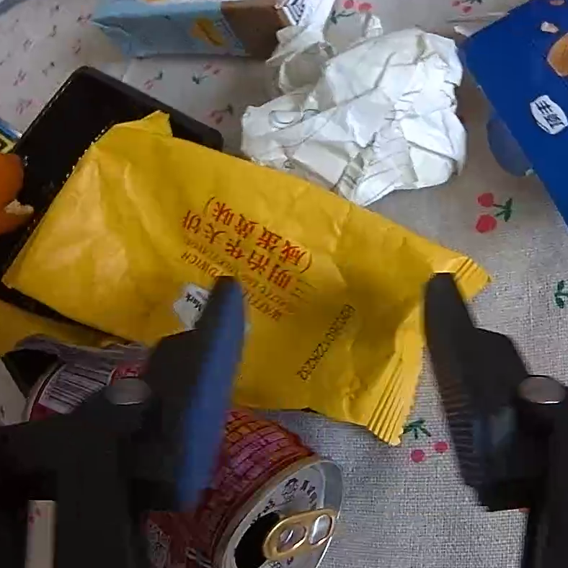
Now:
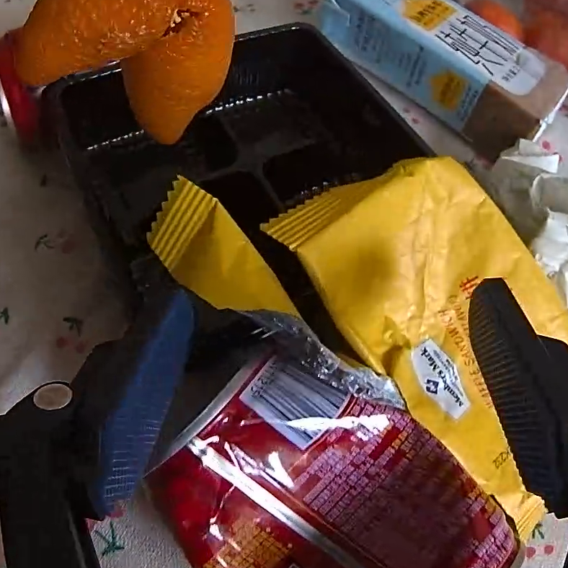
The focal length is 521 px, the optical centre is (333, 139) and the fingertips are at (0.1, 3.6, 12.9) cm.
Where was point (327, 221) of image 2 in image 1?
[28, 248]
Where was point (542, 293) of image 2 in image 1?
[260, 194]
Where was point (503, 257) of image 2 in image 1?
[202, 181]
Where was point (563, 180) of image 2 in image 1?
[305, 51]
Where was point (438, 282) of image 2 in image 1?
[165, 234]
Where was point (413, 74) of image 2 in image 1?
[185, 37]
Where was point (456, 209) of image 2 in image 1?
[142, 165]
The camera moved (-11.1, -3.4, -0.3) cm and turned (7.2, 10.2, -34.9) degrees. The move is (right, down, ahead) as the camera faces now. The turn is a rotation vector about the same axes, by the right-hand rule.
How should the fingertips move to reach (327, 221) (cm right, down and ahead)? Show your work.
In image 1: (28, 248)
Lens distortion: too large to triangulate
Depth by eye ≈ 11.6 cm
Right of the camera = (x - centre x) × depth / focal length = (327 - 333) × 11.6 / 521 = -0.1 cm
Down from the camera = (y - centre y) × depth / focal length = (221 - 139) × 11.6 / 521 = 1.8 cm
From the fingertips = (right, down, depth) - fingertips = (-0.1, 1.8, 11.6) - (0.1, 3.6, 12.9) = (-0.2, -1.8, -1.3) cm
Between the fingers? no
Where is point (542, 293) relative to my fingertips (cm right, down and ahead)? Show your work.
In image 1: (260, 194)
Lens distortion: noticeable, but triangulation still works here
Without the rotation = (260, 194) rotated by (-7.2, -10.2, 34.9) degrees = (126, 178)
Disparity in x = 126 - 542 = -416 px
Pixels from centre = 126 - 333 = -207 px
Depth = (focal length × move right - pixels from centre × move ahead) / disparity = (521 × (-11.1) - (-207) × (-0.3)) / (-416) = (-5783.1 - 62.1) / (-416) = -5845.2 / (-416) = 14.1 cm
Right of the camera ≈ 6.2 cm
Down from the camera ≈ 4.5 cm
From the fingertips = (right, down, depth) - fingertips = (6.2, 4.5, 14.1) - (0.1, 3.6, 12.9) = (6.1, 0.9, 1.2) cm
Between the fingers? no
